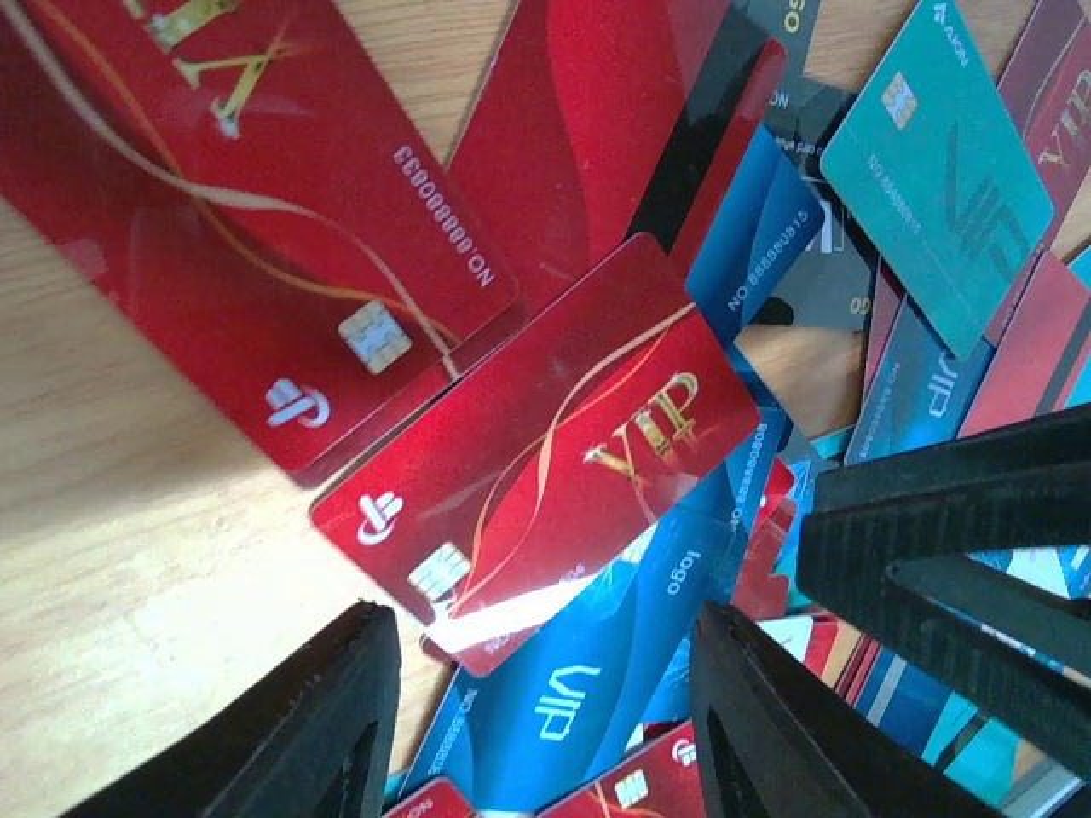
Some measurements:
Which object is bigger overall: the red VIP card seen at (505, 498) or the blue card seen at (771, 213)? red VIP card
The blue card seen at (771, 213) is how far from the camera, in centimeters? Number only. 14.3
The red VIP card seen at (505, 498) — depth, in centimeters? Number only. 13.4
